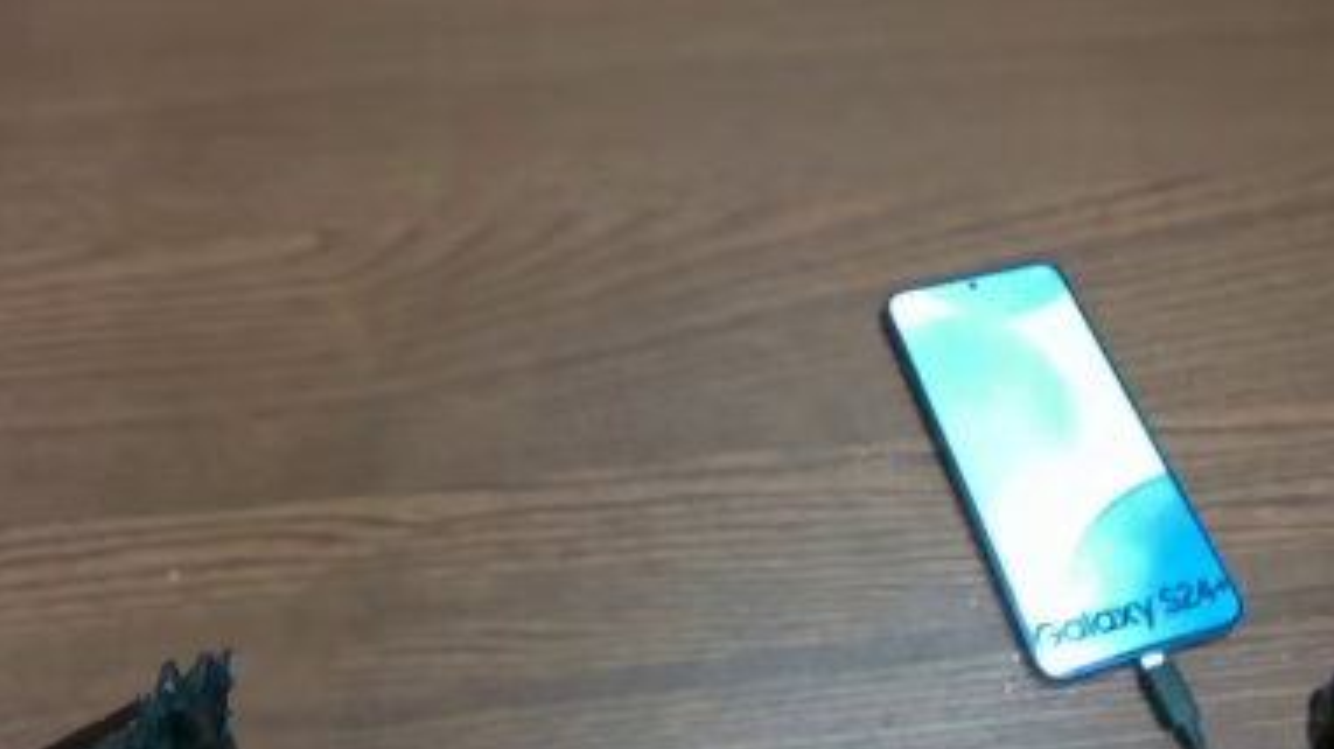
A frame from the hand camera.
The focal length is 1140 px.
Query: Distance of the phone @ (1108,568) from the lens in centimeters? Format: JSON
Result: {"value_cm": 37.9}
Query: What is the longest dimension of the phone @ (1108,568) in centimeters? Format: JSON
Result: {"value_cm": 15.4}
